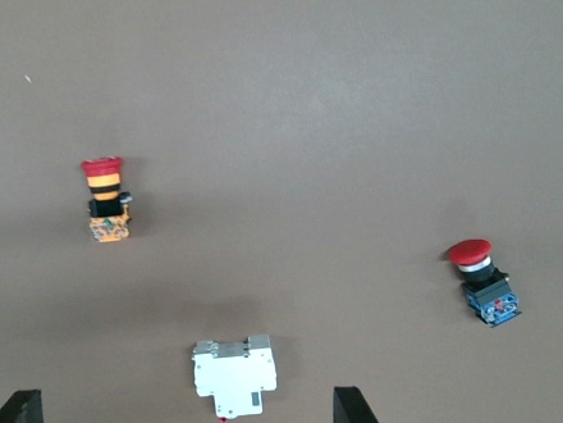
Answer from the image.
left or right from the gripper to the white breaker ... Right
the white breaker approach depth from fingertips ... 294 millimeters
